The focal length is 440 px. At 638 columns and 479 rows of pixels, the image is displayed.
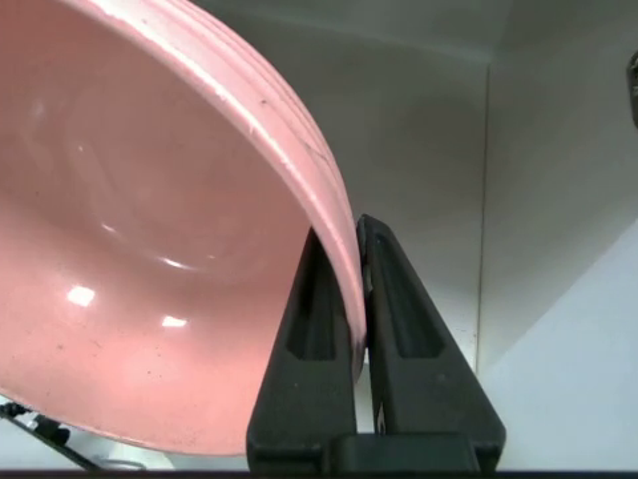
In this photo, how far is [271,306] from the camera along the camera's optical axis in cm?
13.9

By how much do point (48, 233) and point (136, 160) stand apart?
3.9cm

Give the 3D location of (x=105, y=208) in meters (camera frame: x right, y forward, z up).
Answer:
(-0.070, 0.142, 0.010)

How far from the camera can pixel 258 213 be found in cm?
13.3

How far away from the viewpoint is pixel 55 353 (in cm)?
14.0

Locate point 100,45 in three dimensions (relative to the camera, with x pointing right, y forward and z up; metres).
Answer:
(-0.056, 0.110, 0.049)

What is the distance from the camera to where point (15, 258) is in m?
0.14

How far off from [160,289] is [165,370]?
0.03 m

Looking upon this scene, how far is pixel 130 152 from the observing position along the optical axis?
0.13 m

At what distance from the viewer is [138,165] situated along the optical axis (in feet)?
0.44

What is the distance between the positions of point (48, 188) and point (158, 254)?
0.04 meters

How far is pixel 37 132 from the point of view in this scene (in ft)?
0.42

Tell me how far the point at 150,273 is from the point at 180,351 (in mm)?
29

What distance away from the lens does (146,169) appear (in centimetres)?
13.6

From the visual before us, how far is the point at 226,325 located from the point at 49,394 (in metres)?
0.06

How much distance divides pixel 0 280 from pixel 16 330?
0.02 metres

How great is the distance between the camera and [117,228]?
14.5 cm

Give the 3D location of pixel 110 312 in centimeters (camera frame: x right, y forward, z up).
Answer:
(-7.1, 14.8, -2.5)
